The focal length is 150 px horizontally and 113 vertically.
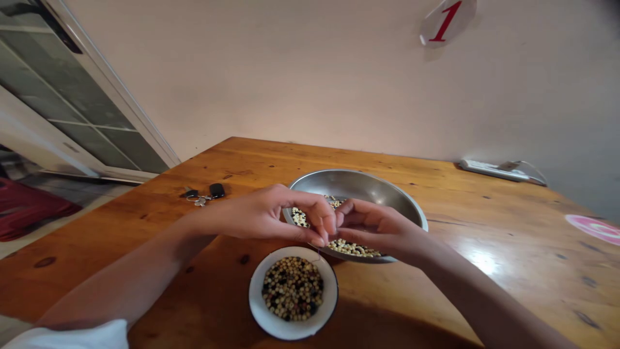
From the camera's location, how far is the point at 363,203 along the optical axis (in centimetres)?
16.4

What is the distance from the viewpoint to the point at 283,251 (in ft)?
0.77

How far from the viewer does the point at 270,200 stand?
0.13 m

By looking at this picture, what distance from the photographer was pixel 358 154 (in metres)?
0.60

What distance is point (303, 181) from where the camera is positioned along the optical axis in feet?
1.11

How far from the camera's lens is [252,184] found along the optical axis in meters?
0.41

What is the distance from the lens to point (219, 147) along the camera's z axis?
0.57 meters

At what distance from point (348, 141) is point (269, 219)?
58.5 cm

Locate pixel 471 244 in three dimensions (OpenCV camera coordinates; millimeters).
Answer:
(339, 188, 306)

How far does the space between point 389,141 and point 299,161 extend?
384mm

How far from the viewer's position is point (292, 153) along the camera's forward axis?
58.0 cm

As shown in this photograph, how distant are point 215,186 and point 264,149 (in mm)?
270

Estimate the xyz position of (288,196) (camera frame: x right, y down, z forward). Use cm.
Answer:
(-1.4, 2.5, 13.4)

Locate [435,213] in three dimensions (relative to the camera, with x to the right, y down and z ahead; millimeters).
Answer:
(317, 125, 366)

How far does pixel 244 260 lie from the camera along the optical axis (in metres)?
0.25

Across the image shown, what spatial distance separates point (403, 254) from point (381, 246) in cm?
1.8
